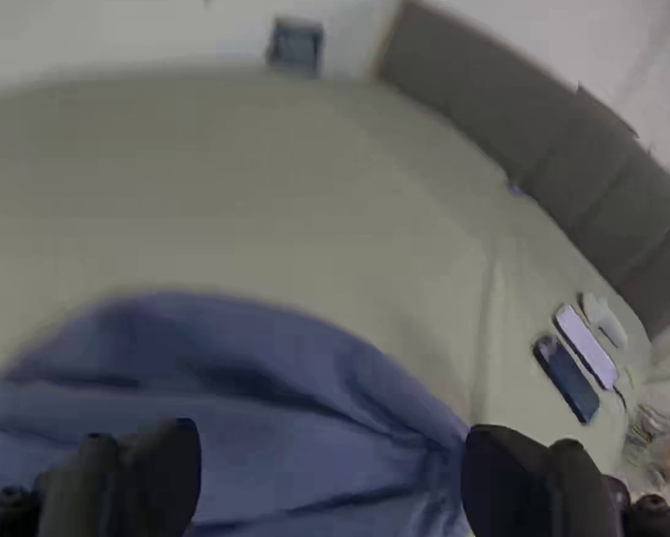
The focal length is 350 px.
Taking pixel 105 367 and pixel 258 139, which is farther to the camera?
pixel 258 139

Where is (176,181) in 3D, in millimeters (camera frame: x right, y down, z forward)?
(-218, -120, 437)

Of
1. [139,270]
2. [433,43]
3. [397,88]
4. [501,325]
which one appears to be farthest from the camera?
[397,88]

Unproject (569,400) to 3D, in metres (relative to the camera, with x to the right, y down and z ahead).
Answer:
(0.345, 0.191, 0.410)

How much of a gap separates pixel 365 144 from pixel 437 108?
0.38 m

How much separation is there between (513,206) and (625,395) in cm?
45.7

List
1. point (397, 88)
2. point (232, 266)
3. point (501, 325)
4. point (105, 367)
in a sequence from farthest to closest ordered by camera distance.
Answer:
point (397, 88) → point (501, 325) → point (232, 266) → point (105, 367)

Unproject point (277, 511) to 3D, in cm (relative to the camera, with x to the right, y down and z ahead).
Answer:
(-4.4, 18.6, 22.2)

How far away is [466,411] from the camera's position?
1.150 feet

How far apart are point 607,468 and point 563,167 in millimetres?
628

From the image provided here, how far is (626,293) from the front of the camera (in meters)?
0.60

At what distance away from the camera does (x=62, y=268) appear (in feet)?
0.97

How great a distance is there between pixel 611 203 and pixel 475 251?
39.2 centimetres

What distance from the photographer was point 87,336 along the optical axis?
24.6cm

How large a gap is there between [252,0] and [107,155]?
0.63 metres

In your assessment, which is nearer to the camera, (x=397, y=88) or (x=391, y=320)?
(x=391, y=320)

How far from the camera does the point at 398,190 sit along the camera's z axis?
59.4cm

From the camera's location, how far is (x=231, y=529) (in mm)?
204

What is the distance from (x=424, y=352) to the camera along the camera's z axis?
0.39 m

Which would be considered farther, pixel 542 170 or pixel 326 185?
pixel 542 170

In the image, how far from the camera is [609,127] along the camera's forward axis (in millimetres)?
562

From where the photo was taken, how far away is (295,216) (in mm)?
465

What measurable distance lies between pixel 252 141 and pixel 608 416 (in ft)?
2.50
